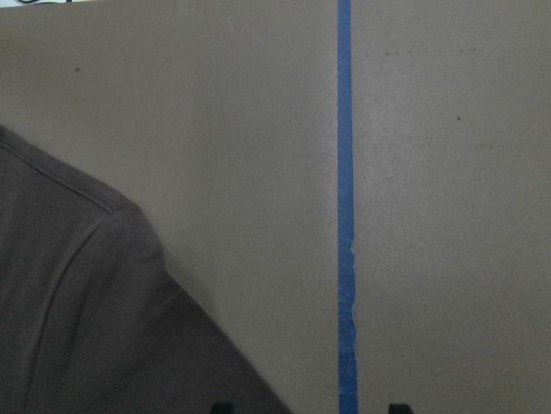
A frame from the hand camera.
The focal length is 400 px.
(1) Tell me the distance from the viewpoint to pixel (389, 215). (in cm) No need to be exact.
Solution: 25 cm
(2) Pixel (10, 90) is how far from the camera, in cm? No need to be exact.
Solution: 33 cm
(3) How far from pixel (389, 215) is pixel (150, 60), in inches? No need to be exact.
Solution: 9 in
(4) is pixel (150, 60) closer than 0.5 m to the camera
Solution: yes
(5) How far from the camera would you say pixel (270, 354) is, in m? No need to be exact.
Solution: 0.23 m
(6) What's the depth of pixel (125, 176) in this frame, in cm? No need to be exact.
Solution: 28 cm
